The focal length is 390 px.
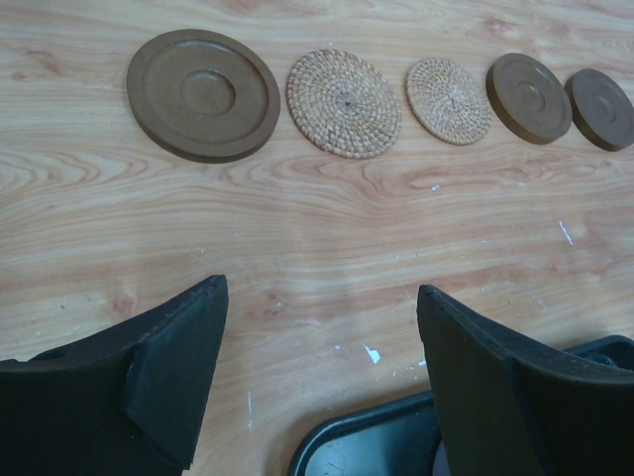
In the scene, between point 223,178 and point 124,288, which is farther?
point 223,178

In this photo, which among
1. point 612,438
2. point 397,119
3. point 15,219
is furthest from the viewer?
point 397,119

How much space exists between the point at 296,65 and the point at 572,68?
37.7cm

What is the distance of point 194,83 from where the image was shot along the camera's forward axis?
0.943 feet

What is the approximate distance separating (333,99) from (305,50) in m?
0.056

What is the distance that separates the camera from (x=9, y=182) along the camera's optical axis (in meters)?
0.231

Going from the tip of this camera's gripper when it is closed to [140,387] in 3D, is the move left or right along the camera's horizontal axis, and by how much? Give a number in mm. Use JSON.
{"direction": "left", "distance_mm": 37}

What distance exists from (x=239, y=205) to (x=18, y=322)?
146mm

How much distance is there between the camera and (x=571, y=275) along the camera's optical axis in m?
0.373

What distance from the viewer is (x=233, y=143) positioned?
11.02 inches

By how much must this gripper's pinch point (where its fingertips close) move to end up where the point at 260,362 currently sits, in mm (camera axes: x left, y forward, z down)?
(40, 102, 60)

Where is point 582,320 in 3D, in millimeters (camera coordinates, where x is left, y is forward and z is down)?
(-245, 361, 75)

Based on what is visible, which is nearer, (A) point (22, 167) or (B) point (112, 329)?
(B) point (112, 329)

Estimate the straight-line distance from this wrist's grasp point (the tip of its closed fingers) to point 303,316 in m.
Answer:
0.126

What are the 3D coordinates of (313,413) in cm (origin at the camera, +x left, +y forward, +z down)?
(0.6, 25.3, 11.2)

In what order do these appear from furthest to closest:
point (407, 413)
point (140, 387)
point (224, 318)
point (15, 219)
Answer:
point (407, 413), point (15, 219), point (224, 318), point (140, 387)

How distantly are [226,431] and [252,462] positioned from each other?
24 millimetres

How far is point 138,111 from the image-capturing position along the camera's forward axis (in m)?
0.263

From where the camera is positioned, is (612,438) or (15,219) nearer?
(612,438)

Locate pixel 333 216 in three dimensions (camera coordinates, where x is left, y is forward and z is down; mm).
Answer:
(-8, 302, -19)

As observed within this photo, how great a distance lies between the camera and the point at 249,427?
23.7cm

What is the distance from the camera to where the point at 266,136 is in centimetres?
29.1

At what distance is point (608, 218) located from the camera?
41.9 centimetres

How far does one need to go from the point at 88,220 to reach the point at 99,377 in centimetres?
21.0

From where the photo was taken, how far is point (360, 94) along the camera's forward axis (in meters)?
0.341

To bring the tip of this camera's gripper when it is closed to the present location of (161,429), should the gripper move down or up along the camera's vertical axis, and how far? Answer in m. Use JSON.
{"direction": "down", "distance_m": 0.026}

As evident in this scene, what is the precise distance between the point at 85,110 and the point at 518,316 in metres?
0.374
